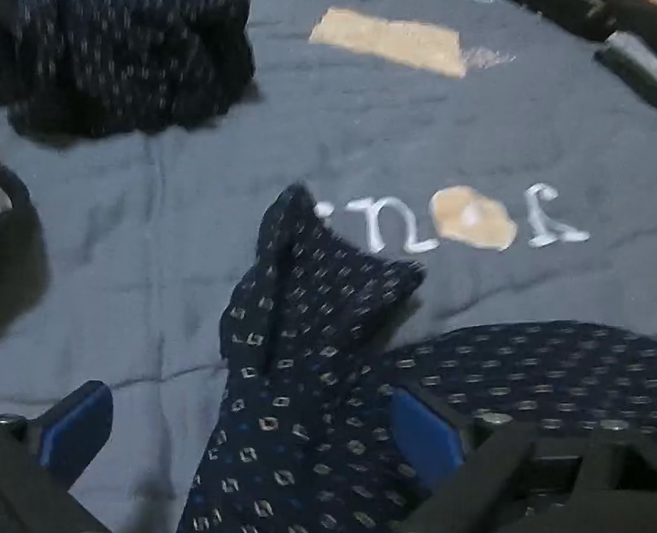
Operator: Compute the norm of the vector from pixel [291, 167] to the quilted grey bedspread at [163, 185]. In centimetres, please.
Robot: 8.8 cm.
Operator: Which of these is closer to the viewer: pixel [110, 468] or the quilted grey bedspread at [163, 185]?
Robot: Pixel [110, 468].
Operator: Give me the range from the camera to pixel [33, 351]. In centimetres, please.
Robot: 22.1 cm.
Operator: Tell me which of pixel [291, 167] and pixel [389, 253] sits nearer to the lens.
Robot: Pixel [389, 253].
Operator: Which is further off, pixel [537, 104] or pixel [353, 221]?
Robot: Pixel [537, 104].
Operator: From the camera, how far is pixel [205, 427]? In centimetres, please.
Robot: 21.1 cm.
